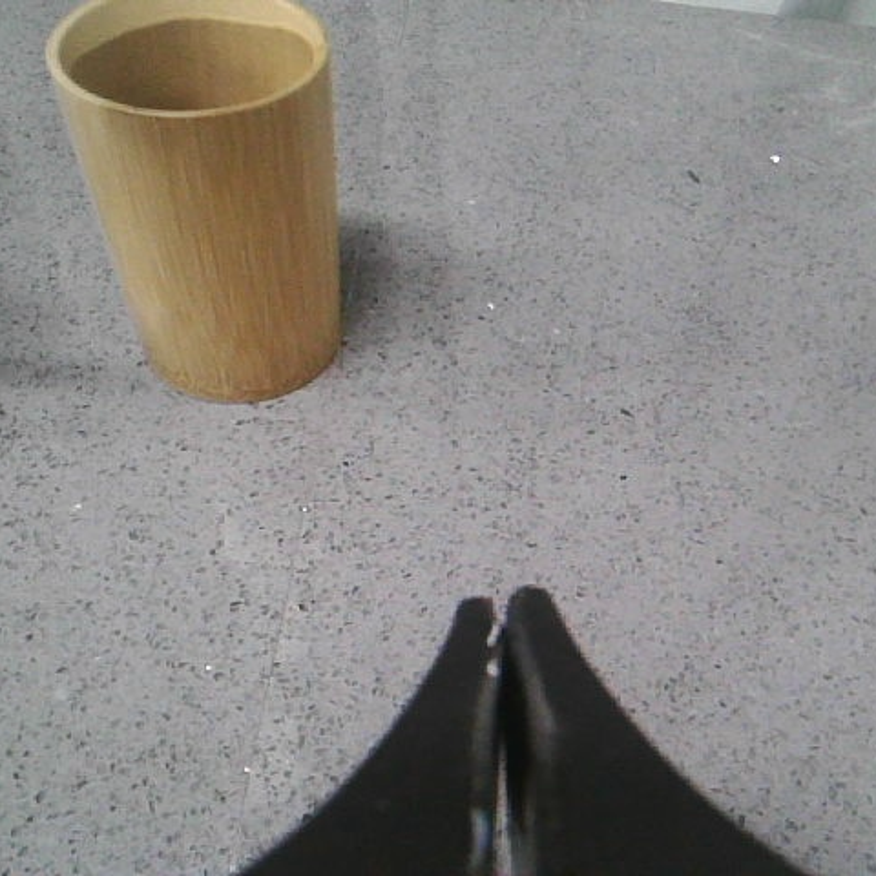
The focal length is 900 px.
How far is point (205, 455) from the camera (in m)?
0.334
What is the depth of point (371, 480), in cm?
33.5
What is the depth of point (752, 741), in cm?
28.8
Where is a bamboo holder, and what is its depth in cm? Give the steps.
Location: (234, 137)
Edges: (95, 204), (334, 193)
Apparent size = √((334 − 95)² + (204 − 193)²) = 239 px
Actual size ≈ 7.6 cm
Distance = focal length × actual size ÷ apparent size = 900 × 7.6 ÷ 239 = 28.6 cm
